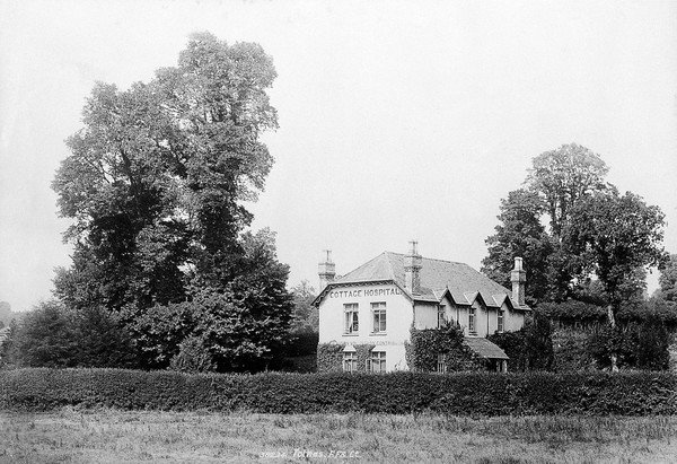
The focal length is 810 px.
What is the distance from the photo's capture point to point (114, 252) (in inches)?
1779

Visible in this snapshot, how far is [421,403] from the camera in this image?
101 feet

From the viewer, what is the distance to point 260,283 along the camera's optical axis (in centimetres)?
4362

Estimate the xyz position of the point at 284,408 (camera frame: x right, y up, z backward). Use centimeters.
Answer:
(-212, -696, -3219)

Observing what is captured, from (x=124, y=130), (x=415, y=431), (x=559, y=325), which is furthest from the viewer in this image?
(x=559, y=325)

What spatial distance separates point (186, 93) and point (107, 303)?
39.8ft

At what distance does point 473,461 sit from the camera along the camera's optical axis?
19641 millimetres

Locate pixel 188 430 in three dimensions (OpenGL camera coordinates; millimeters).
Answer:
(-4731, -6284, -25766)

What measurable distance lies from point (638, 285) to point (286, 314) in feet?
98.8

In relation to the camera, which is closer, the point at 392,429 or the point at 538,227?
the point at 392,429

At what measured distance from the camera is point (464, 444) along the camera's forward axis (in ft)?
74.1

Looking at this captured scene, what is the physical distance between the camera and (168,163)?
4362cm

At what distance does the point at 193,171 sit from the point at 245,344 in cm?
950

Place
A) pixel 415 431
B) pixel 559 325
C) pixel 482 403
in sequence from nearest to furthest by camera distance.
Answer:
pixel 415 431 < pixel 482 403 < pixel 559 325

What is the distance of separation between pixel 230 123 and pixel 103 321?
1183 centimetres

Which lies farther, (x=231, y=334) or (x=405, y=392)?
(x=231, y=334)

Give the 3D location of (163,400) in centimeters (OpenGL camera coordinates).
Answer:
(-714, -684, -3312)

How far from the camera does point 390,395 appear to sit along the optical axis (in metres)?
31.1

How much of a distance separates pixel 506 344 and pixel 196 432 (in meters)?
28.8

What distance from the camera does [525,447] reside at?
2186 centimetres

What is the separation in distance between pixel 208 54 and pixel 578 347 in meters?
29.5

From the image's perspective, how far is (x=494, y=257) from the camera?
203ft

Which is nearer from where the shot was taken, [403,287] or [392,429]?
[392,429]
